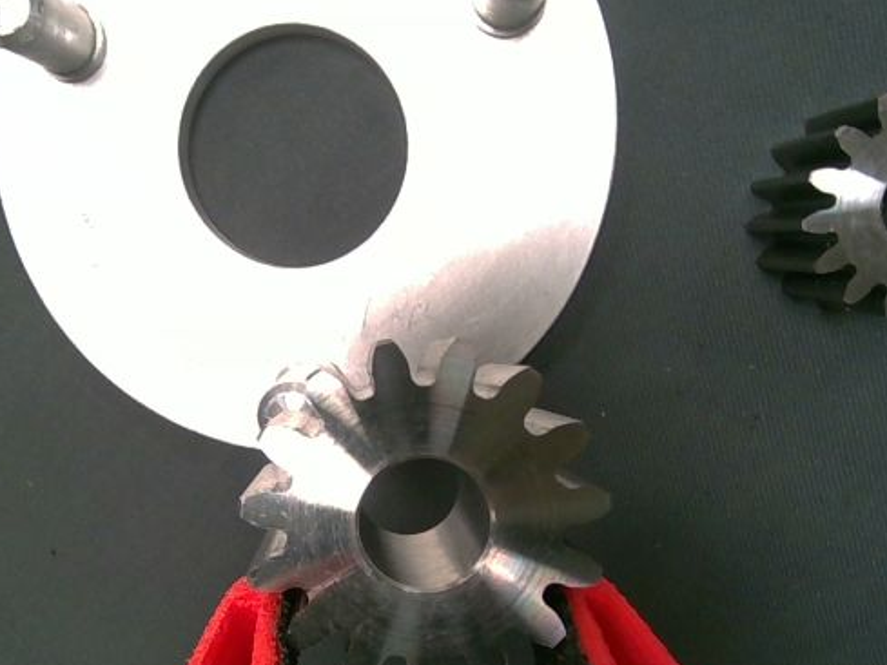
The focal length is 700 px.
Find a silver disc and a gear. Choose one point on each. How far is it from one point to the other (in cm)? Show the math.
Silver disc: pixel (193, 325), depth ≈ 16.1 cm
Gear: pixel (410, 569), depth ≈ 8.3 cm
Offset in the image plane ≈ 5.8 cm
Depth offset = 16.1 - 8.3 = 7.8 cm
Total distance = √(offset in the image plane² + depth offset²) = √(5.8² + 7.8²) = 9.7 cm
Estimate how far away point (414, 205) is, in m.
0.15
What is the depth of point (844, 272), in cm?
13.4
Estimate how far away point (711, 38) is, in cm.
14.4
